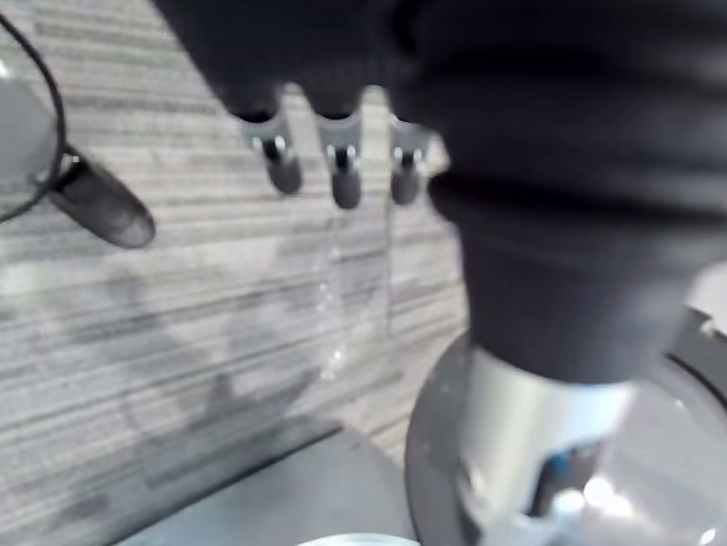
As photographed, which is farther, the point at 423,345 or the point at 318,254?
the point at 423,345

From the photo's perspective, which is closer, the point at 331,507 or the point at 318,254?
the point at 331,507

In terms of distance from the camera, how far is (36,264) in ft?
1.485

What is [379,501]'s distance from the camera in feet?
1.858

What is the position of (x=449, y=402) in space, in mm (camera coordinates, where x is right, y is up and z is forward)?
(127, -189, 544)

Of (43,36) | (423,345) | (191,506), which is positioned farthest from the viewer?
(423,345)

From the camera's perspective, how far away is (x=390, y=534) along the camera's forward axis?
20.20 inches

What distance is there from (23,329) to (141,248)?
0.522 ft

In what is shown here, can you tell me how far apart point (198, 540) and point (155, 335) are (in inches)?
11.71

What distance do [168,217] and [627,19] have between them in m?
0.567

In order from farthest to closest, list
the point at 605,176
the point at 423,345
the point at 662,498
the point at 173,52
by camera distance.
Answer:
the point at 423,345
the point at 173,52
the point at 662,498
the point at 605,176

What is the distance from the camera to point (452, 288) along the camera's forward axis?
3.009 feet

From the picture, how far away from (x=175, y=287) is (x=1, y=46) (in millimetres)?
311

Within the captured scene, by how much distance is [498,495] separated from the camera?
74mm

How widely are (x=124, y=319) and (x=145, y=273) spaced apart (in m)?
0.068

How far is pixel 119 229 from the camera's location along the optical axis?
47.0cm

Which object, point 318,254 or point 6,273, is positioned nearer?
point 6,273

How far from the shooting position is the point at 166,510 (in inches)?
23.26

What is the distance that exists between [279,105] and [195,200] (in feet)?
1.558

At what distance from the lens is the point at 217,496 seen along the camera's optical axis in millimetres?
599

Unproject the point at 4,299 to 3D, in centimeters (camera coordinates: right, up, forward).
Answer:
(-41.3, -3.1, 44.1)

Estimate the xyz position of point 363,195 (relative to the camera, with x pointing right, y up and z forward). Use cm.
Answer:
(0.1, 14.6, 70.7)

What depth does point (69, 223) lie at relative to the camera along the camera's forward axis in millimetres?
463
